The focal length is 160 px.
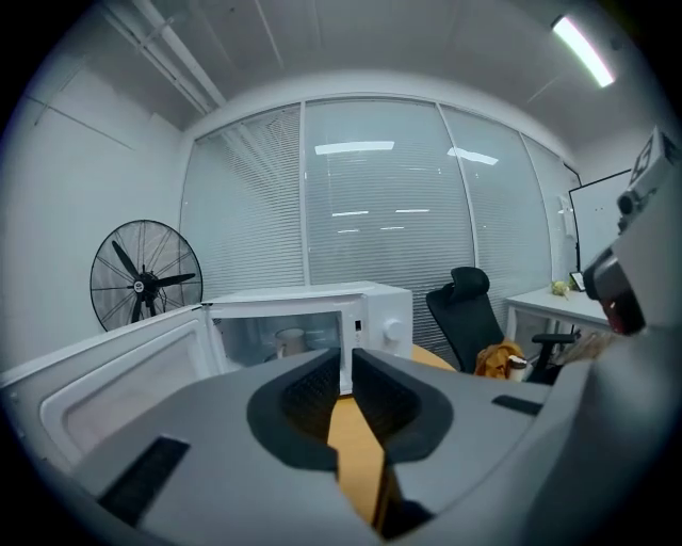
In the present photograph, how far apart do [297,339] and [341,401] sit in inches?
7.22

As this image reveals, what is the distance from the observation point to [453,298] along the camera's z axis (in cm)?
69.8

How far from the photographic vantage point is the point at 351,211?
912mm

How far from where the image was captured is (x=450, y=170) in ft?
2.905

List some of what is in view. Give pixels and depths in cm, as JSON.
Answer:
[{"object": "cup", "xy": [290, 341], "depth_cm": 37.1}]

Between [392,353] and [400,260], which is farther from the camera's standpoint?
[400,260]

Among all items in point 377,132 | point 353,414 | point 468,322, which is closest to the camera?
point 353,414

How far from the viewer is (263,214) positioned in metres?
0.922

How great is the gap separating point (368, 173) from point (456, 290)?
0.838 metres

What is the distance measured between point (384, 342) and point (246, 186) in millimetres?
1208

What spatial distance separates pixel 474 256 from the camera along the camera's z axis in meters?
0.892

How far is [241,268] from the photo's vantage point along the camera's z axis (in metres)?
0.931

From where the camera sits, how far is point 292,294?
0.338 m

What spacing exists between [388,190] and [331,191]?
1.131 feet

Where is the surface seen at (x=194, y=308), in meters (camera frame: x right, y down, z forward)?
(-0.279, 0.068, 0.235)

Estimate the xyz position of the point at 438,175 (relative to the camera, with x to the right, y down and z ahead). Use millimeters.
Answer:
(638, -652, 889)

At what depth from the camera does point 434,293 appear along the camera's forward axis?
0.753m
